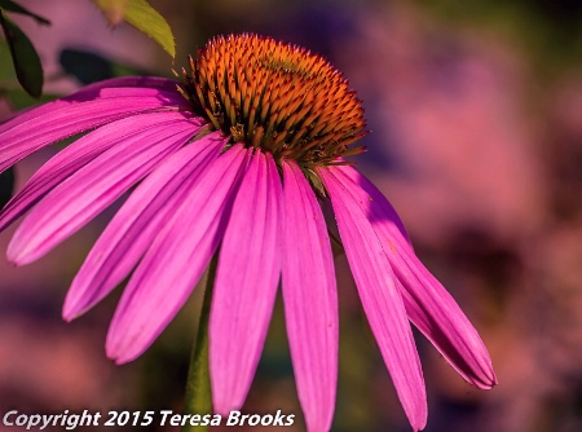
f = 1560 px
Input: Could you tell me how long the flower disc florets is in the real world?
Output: 0.034 m
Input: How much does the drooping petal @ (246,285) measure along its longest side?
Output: 0.038 m
